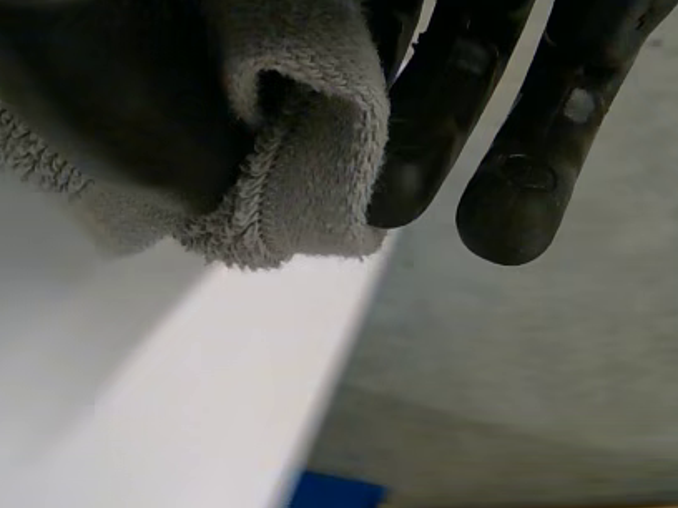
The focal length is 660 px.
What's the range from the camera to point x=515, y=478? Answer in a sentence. From where the picture was taken, point x=515, y=478 is about 92.8 centimeters away.
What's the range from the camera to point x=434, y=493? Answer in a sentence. From where the picture was taken, point x=434, y=493 is about 99.5 centimeters away.
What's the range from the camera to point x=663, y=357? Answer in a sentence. From where the picture was taken, point x=663, y=357 is about 75.4 centimeters away.
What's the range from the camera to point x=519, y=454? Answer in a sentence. From where the picture was taken, point x=519, y=454 is about 90.0 centimeters away.
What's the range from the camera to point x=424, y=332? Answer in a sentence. From where the picture was taken, point x=424, y=332 is about 82.4 centimeters away.
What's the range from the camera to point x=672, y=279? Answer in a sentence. From where the picture was taken, point x=672, y=279 is about 69.8 centimeters away.
